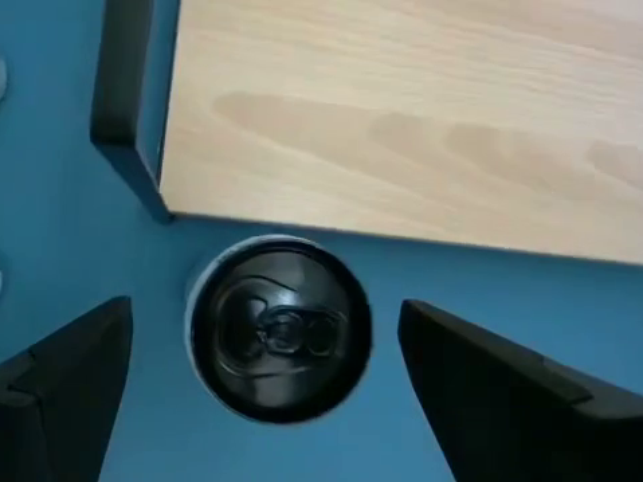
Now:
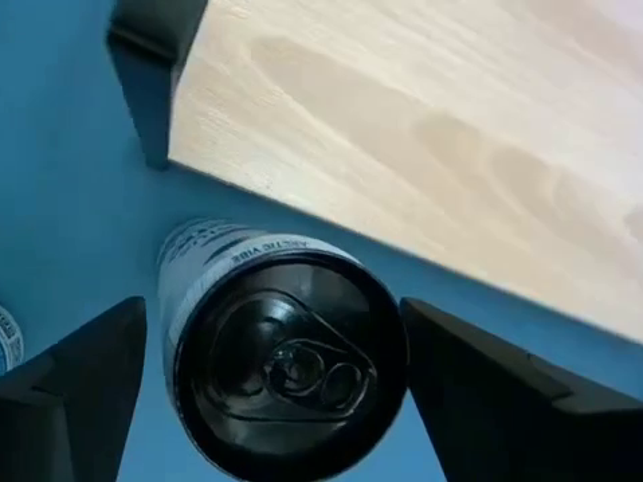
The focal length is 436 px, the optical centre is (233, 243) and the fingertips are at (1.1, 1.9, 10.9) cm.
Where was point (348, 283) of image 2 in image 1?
[310, 261]
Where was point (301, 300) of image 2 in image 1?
[275, 279]
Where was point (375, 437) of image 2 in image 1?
[357, 371]
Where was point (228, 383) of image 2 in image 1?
[237, 353]
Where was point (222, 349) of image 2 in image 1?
[225, 328]
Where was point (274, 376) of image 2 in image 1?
[269, 340]
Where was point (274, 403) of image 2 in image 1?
[273, 361]
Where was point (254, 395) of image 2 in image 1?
[257, 358]
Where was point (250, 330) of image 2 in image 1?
[242, 310]
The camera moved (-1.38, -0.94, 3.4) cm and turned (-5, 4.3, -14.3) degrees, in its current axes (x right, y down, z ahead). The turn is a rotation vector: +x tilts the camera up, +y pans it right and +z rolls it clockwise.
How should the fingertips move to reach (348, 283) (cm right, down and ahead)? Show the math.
Same point in image 1: (310, 261)
Lens distortion: small
Without the rotation = (310, 261) rotated by (5, -4.3, 14.3) degrees = (275, 238)
Parallax in x = 275 - 348 = -73 px
Pixels from centre = 275 - 233 = 42 px
Depth = (focal length * move right - pixels from centre * move ahead) / parallax = (436 * (-1.38) - 42 * 3.4) / (-73) = (-601.68 - 142.8) / (-73) = -744.48 / (-73) = 10.2 cm
Right of the camera = (x - centre x) * depth / focal length = (348 - 233) * 10.2 / 436 = 2.7 cm
Down from the camera = (y - centre y) * depth / focal length = (283 - 243) * 10.2 / 436 = 0.9 cm
Offset = (right, down, depth) - fingertips = (2.7, 0.9, 10.2) - (1.1, 1.9, 10.9) = (1.6, -1.0, -0.7) cm
Is that point where the fingertips would close? maybe
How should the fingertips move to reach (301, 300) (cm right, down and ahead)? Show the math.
Same point in image 1: (275, 279)
Lens distortion: small
Without the rotation = (275, 279) rotated by (5, -4.3, 14.3) degrees = (237, 246)
Parallax in x = 237 - 301 = -64 px
Pixels from centre = 237 - 233 = 4 px
Depth = (focal length * move right - pixels from centre * move ahead) / parallax = (436 * (-1.38) - 4 * 3.4) / (-64) = (-601.68 - 13.6) / (-64) = -615.28 / (-64) = 9.6 cm
Right of the camera = (x - centre x) * depth / focal length = (301 - 233) * 9.6 / 436 = 1.5 cm
Down from the camera = (y - centre y) * depth / focal length = (300 - 243) * 9.6 / 436 = 1.3 cm
Offset = (right, down, depth) - fingertips = (1.5, 1.3, 9.6) - (1.1, 1.9, 10.9) = (0.4, -0.6, -1.3) cm
Is that point where the fingertips would close? maybe
